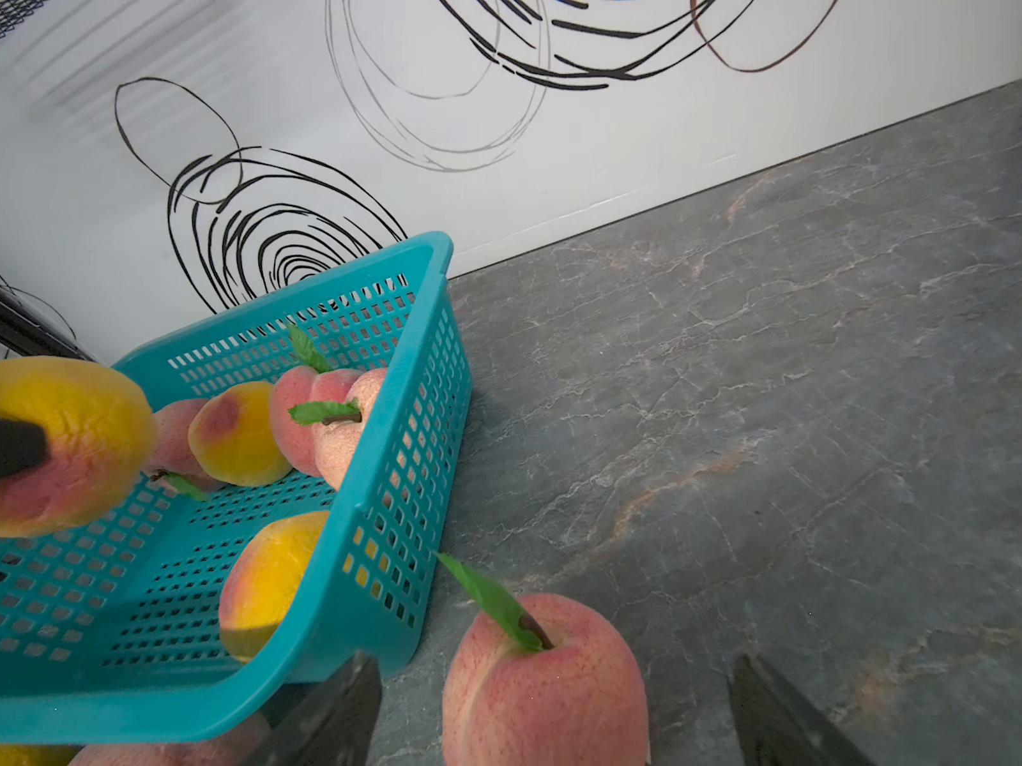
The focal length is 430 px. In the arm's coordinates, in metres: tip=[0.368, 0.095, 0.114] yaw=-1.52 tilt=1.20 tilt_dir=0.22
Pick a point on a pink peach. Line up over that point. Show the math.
Pink peach: pixel (544, 683)
Going straight down, the gripper lands at: (644, 678)
Offset right in the image ≈ -0.024 m
Offset up in the image ≈ -0.005 m
Image right, in the arm's axes = (cos(yaw), sin(yaw)) = (cos(-1.52), sin(-1.52)) = (0.051, -0.999)
Image up, in the arm's axes = (-sin(yaw), cos(yaw)) = (0.999, 0.051)
Move = offset right × image right + offset up × image up = -0.024 × (0.051, -0.999) + (-0.005) × (0.999, 0.051) = (-0.006, 0.024) m
New position = tip + move = (0.368, 0.095) + (-0.006, 0.024) = (0.362, 0.119) m
Length of the move = √((-0.006)² + 0.024²) = 0.025 m
Lined up to begin with (within 0.02 m)? 0.025 ≥ 0.02, so no
